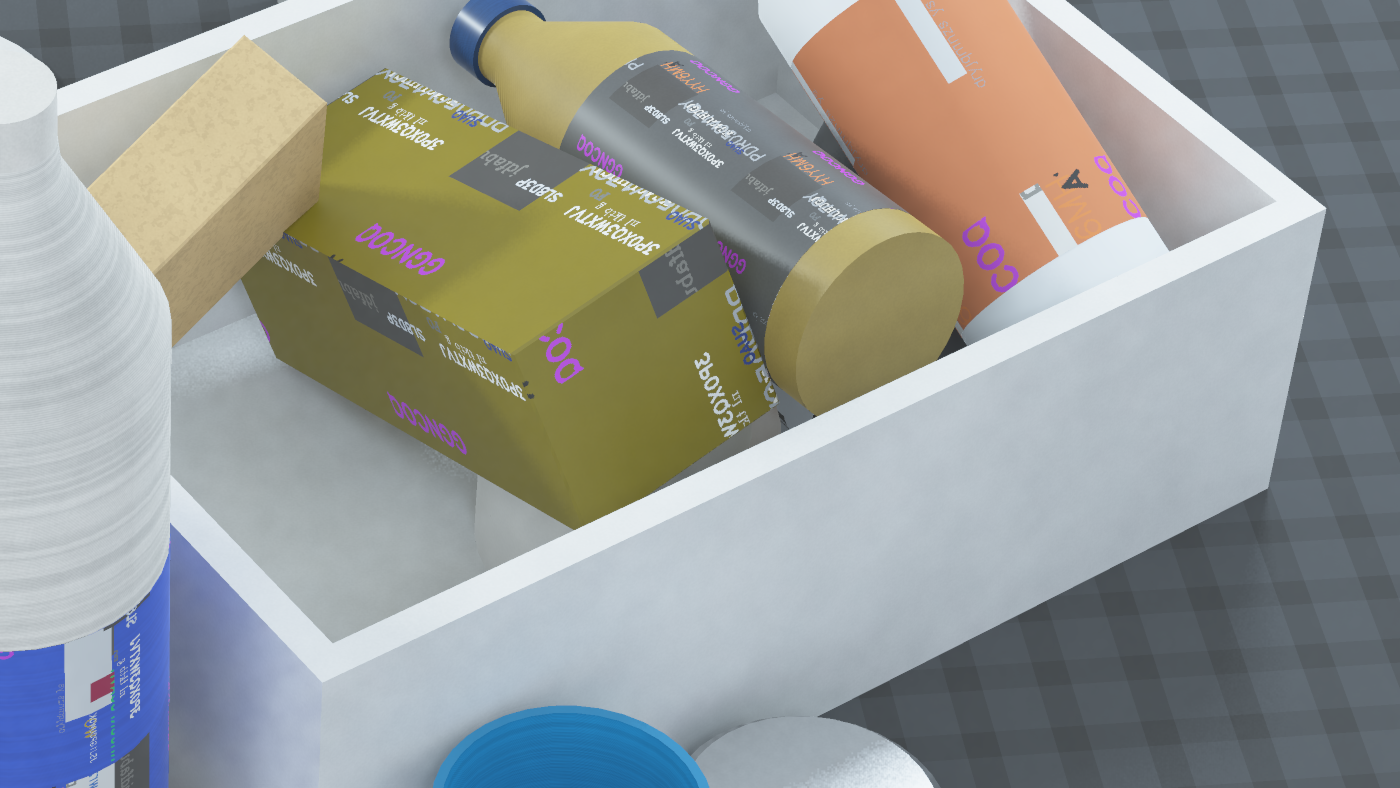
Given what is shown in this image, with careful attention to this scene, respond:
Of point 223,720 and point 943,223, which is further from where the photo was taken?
point 943,223

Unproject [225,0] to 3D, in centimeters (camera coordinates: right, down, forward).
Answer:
(-17.1, -14.2, 178.2)

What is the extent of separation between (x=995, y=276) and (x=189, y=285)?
24.9 centimetres

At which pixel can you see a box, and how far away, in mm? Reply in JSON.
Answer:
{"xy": [218, 179], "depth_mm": 1471}

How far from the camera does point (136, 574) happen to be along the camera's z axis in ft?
4.334

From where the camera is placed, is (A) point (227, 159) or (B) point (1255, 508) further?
(B) point (1255, 508)

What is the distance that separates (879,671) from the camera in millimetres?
1543

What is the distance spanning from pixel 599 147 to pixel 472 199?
43 millimetres

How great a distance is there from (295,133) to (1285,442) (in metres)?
0.370

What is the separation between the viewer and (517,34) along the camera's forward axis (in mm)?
1586

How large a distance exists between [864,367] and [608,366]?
0.281 feet

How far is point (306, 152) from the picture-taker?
150.3cm

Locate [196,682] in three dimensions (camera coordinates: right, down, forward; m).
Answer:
(-0.146, 0.083, 1.431)

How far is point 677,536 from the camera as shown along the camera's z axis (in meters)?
1.429

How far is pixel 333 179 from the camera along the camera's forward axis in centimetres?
155.9

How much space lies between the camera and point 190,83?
1566 mm

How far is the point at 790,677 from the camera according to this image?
1.512 metres

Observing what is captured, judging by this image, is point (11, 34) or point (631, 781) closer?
point (631, 781)
